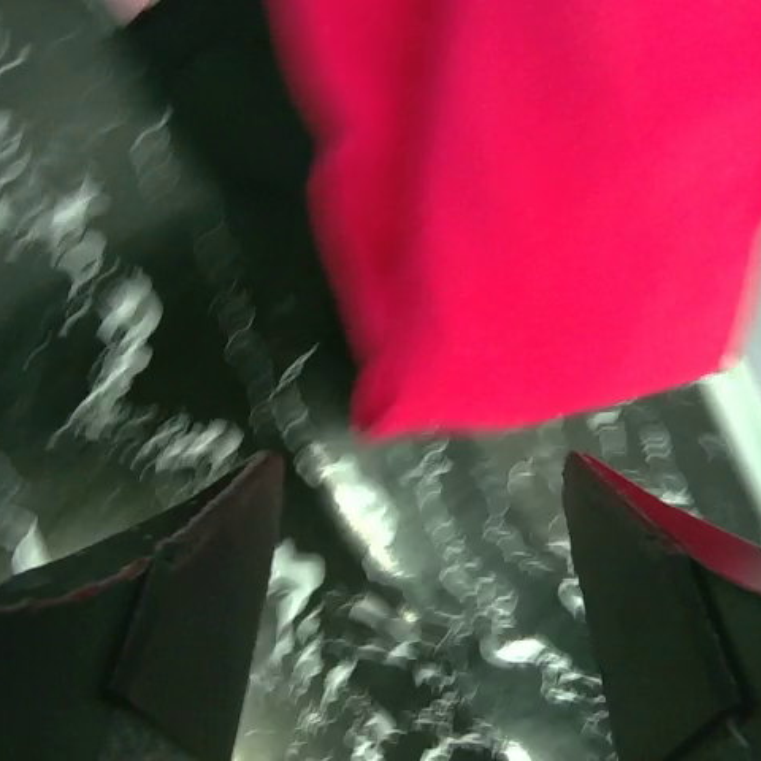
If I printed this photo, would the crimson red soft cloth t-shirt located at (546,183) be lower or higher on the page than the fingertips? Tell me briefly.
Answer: The crimson red soft cloth t-shirt located at (546,183) is higher in the photo.
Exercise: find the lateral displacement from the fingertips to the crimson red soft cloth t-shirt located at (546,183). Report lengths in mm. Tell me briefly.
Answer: Just about 49mm right.
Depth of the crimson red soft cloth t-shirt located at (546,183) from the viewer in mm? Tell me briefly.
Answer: 245mm or so.
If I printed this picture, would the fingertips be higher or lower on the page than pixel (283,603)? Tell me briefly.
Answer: In the picture, the fingertips appear higher than pixel (283,603).
